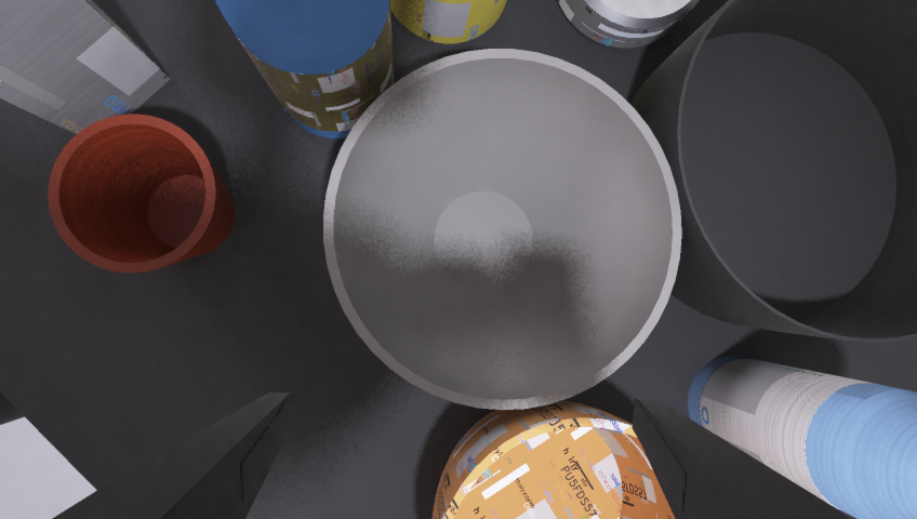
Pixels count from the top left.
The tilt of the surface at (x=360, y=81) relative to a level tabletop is 90 deg.
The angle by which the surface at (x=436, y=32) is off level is 90 deg.
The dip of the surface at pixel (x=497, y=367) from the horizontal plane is 62 deg.
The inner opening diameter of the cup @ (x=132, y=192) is 6.2 centimetres.
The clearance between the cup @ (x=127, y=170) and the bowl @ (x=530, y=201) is 5.0 centimetres.
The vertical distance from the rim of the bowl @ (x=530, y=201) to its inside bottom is 7.7 centimetres.
